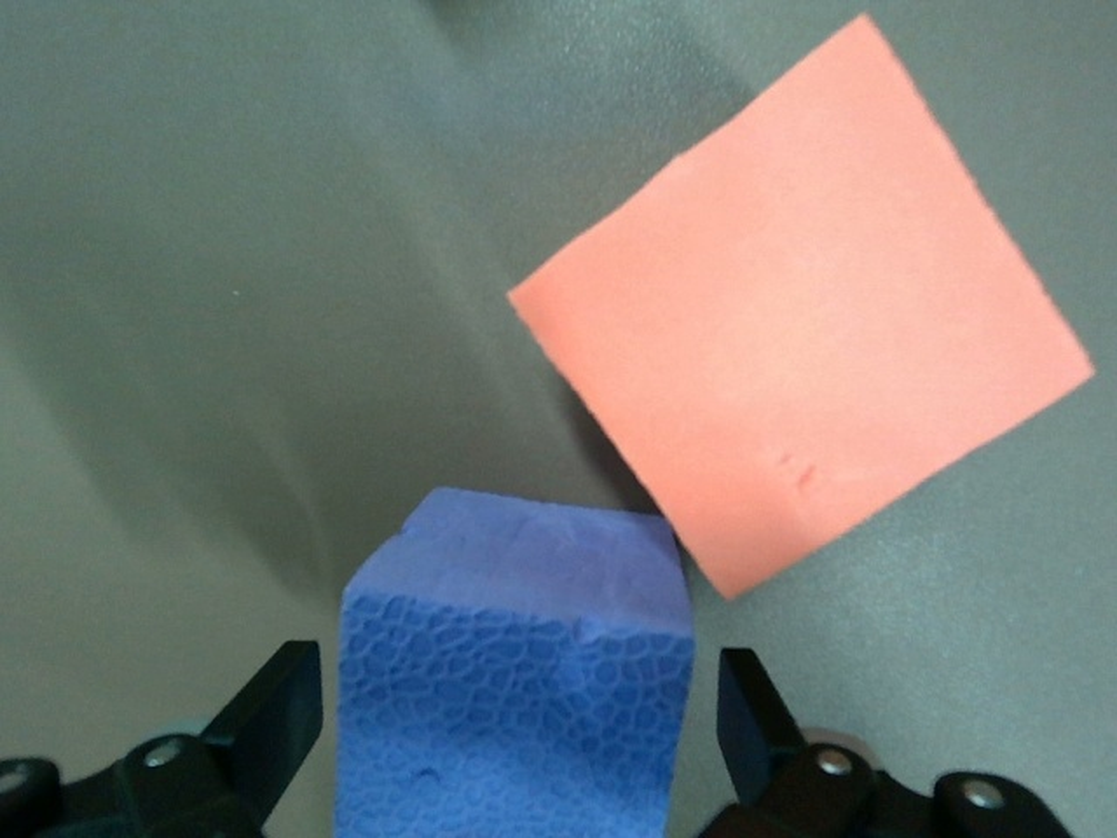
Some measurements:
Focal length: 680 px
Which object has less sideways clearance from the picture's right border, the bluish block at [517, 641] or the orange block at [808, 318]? the orange block
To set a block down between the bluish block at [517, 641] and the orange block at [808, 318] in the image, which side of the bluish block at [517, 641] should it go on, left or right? right
